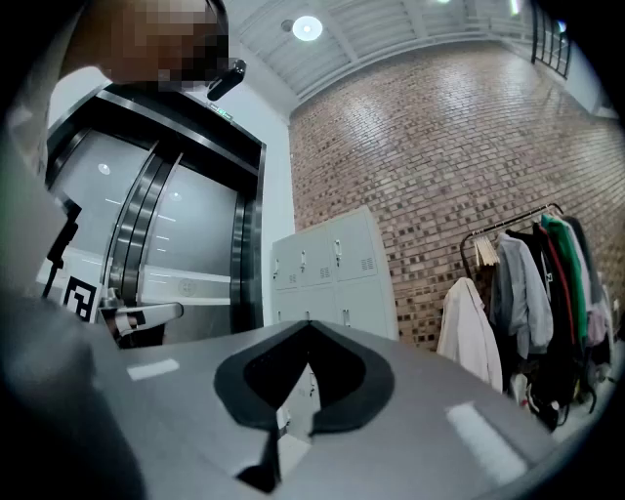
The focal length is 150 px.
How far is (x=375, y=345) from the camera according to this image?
68 millimetres

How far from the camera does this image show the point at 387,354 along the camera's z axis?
0.058 meters

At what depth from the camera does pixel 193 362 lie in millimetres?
42

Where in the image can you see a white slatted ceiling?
(391,34)
